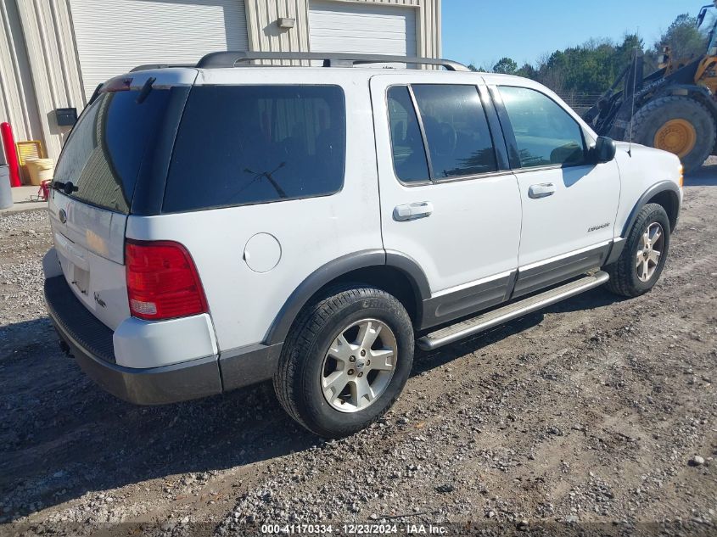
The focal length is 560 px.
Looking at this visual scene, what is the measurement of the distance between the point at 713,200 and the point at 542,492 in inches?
354

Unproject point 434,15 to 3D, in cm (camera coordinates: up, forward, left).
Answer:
(681, 1520, -206)

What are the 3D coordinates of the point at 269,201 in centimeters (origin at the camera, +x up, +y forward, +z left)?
(33, 278, 44)

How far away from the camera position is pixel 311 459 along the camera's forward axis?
3.07m

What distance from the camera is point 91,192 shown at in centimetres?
292

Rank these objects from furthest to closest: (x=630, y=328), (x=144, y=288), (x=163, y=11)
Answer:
(x=163, y=11) > (x=630, y=328) > (x=144, y=288)

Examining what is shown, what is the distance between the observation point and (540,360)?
412 cm

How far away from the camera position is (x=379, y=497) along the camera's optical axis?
9.02ft

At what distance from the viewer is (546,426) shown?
10.8 feet

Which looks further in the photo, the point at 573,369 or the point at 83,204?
the point at 573,369

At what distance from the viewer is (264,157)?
110 inches

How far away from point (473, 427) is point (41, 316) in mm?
3897

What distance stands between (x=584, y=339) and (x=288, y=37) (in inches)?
436

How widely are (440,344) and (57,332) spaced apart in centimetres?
234

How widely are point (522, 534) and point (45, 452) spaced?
101 inches

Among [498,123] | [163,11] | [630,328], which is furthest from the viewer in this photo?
[163,11]

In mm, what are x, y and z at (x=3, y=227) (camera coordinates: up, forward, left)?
(593, 8227, 5165)

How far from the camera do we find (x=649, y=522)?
8.36ft

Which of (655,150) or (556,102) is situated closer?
(556,102)

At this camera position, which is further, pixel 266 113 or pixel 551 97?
pixel 551 97

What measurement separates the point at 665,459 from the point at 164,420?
285 centimetres

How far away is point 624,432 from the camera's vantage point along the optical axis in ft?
10.5

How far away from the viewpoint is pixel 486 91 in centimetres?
386
